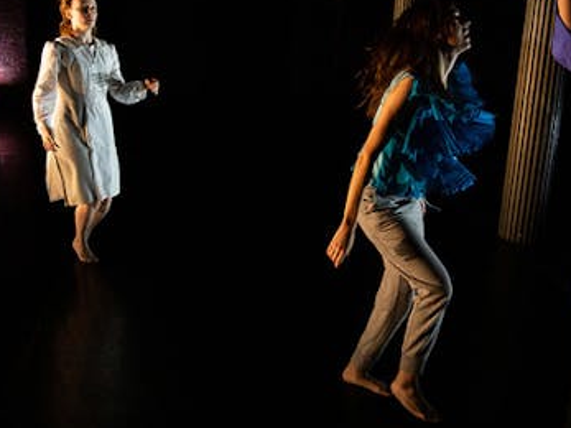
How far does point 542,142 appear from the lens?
5282mm

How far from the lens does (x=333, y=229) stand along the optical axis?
5.89 meters

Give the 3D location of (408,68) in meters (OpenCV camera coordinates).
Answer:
(0.46, -0.54, 2.69)

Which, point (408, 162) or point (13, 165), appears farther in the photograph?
point (13, 165)

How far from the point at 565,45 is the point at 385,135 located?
27.1 inches

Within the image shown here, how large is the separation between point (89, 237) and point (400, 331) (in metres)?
2.46

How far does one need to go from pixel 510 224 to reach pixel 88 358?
3.47m

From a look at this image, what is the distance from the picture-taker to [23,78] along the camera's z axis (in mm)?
13368

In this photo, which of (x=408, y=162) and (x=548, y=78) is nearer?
(x=408, y=162)

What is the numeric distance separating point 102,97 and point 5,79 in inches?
383

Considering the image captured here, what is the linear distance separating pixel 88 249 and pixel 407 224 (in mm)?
2679

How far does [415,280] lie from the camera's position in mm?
2783

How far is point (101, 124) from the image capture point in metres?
4.55

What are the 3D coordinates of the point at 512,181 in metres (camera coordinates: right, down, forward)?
(1.75, -0.25, 5.51)

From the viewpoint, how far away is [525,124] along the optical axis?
5309 millimetres

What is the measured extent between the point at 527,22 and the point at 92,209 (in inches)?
133

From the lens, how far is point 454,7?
8.74 feet

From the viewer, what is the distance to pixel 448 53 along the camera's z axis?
2.73 metres

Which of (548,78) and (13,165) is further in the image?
(13,165)

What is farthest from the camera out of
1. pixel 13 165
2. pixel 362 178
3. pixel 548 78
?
pixel 13 165

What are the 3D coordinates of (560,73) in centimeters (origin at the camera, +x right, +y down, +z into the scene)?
(197, -101, 511)

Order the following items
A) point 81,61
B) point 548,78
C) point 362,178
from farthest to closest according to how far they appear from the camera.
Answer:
point 548,78, point 81,61, point 362,178

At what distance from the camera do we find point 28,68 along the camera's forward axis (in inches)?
521
